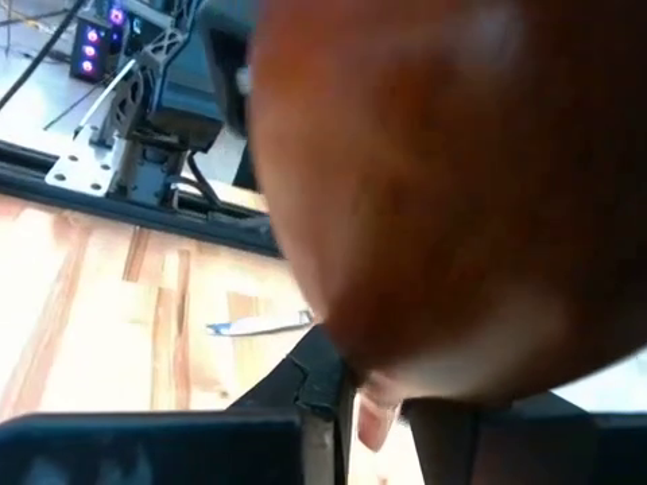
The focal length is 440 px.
Question: what is distance of the spot at (x=117, y=387) to the camera
Use metres. Reply in plain English.
Answer: Seen from the camera, the spot at (x=117, y=387) lies at a depth of 0.266 m.

Question: In this image, which is closer: the spot at (x=204, y=380) or the spot at (x=115, y=125)? Reply in plain English.
Answer: In the depth comparison of the spot at (x=204, y=380) and the spot at (x=115, y=125), the closer one is the spot at (x=204, y=380).

Question: How far does the spot at (x=115, y=125) sit from the spot at (x=18, y=232), in metres? Reply in plain English.
Answer: The spot at (x=18, y=232) and the spot at (x=115, y=125) are 0.124 m apart.

